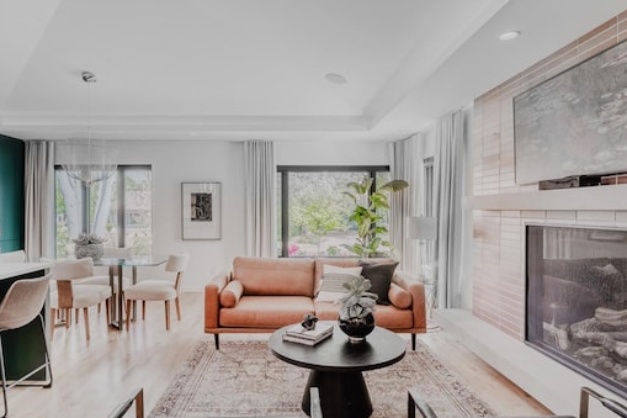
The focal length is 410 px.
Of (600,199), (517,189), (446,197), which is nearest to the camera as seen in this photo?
(600,199)

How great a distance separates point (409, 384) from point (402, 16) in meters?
2.62

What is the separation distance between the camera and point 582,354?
2.77m

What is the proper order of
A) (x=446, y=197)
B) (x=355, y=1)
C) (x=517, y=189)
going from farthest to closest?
(x=446, y=197)
(x=517, y=189)
(x=355, y=1)

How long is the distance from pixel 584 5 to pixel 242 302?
3168 millimetres

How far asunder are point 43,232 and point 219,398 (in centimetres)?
484

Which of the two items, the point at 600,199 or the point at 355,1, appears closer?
the point at 600,199

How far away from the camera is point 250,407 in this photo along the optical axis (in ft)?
8.52

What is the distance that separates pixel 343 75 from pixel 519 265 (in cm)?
237

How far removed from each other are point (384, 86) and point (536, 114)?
1.75m

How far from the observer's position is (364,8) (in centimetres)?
293

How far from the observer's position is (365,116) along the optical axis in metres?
5.52

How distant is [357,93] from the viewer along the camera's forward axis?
4.71m

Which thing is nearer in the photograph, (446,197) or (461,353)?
(461,353)

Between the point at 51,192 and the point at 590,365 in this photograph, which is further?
the point at 51,192

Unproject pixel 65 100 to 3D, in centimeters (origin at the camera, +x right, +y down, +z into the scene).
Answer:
(-298, -130, 482)

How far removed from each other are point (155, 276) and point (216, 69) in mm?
3432

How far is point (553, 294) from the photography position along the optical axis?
3.08 m

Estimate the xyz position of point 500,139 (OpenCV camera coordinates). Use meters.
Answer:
(1.60, -0.59, 3.72)

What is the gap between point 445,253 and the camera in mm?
4678

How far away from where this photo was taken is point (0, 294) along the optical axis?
281 cm

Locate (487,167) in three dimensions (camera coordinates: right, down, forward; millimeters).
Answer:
(1586, -381, 3952)

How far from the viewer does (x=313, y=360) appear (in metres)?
2.35
